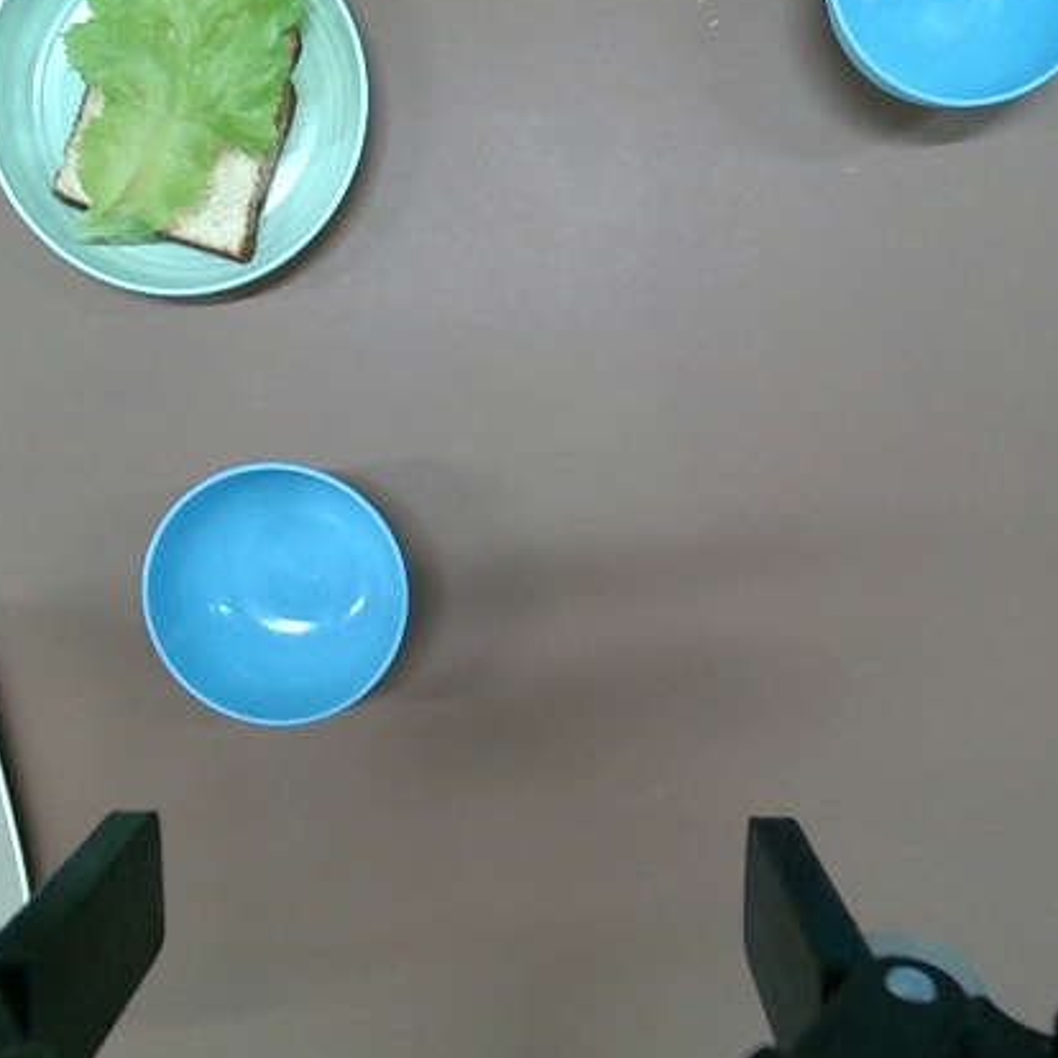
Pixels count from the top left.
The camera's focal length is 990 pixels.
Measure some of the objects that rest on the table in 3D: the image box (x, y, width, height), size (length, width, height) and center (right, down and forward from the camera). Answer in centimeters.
blue bowl: [143, 463, 266, 263]; [13.3, 12.7, 5.2]; [-13.0, 3.2, 52.8] cm

